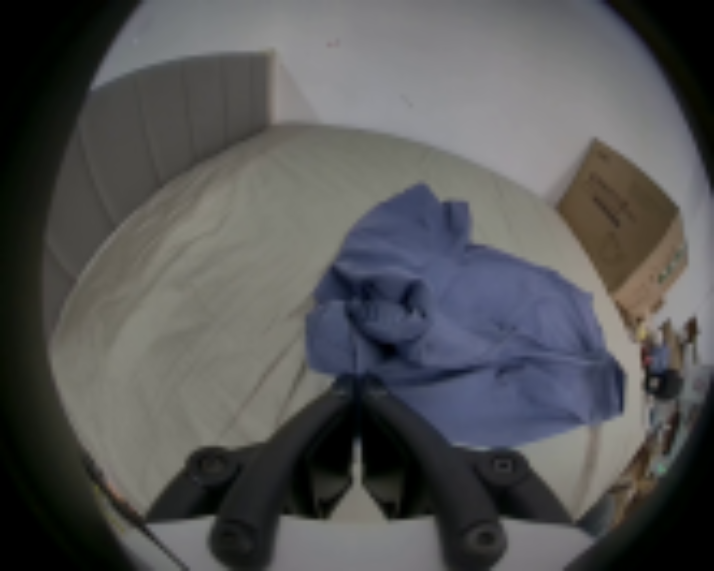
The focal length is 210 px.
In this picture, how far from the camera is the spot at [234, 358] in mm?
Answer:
The depth is 176 mm.
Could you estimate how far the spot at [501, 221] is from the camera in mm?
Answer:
422 mm from the camera.
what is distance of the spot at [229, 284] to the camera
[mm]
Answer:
I'd estimate 222 mm.
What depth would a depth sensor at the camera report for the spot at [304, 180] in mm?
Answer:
Around 383 mm.
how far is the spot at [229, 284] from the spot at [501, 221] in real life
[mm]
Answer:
Around 562 mm.
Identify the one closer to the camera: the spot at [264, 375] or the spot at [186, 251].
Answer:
The spot at [264, 375] is closer to the camera.
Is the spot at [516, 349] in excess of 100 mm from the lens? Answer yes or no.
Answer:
yes
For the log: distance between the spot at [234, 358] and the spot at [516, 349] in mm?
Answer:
approx 319 mm
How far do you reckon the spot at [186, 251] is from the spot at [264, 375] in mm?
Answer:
It's about 224 mm.
